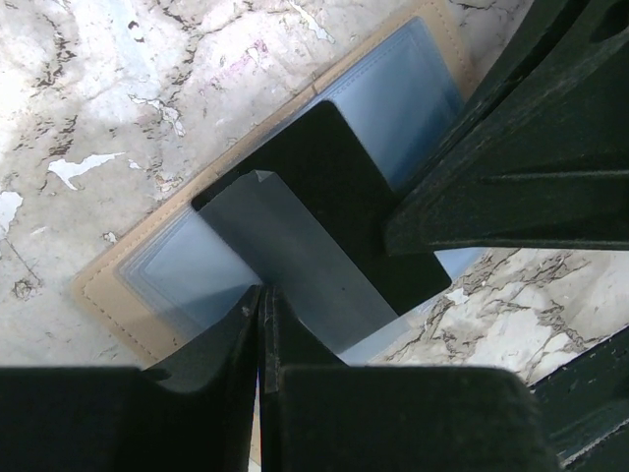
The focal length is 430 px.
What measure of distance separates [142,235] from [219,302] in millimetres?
34

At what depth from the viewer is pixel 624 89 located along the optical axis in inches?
4.50

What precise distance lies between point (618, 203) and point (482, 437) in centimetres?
13.0

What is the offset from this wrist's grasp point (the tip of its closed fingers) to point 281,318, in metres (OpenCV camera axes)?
(0.010, 0.000, -0.041)

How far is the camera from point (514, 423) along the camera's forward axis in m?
0.032

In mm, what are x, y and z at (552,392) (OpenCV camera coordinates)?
(134, 89, 248)

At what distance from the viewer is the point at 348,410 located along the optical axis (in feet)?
0.103

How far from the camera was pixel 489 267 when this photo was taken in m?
0.203

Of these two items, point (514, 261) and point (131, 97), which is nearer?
point (131, 97)

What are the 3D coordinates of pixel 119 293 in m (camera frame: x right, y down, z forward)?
(-0.063, 0.019, 0.132)

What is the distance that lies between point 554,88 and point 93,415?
0.121m

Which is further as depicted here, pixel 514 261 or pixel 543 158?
pixel 514 261

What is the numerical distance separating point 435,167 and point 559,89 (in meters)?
0.036

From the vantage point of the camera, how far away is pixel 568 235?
13.3 centimetres

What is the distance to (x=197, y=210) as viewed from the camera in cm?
13.5

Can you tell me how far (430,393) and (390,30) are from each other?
14.9 centimetres

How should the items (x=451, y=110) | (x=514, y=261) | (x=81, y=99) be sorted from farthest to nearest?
(x=514, y=261), (x=451, y=110), (x=81, y=99)

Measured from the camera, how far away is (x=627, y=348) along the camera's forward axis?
27.0 cm

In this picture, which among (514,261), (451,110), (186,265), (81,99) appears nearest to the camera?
(81,99)

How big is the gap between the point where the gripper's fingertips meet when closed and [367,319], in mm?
44

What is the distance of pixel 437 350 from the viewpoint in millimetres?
200

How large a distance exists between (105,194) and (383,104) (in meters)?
0.099

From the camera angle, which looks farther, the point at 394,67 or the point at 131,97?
the point at 394,67

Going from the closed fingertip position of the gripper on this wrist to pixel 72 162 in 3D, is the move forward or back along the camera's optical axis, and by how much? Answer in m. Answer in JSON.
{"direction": "back", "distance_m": 0.028}

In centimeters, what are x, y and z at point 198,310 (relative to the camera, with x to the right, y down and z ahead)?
(-4.0, 2.5, 14.2)

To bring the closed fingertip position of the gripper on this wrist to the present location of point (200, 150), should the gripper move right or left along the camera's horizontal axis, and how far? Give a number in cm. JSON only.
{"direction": "left", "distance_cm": 1.8}

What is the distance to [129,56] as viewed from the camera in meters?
0.120
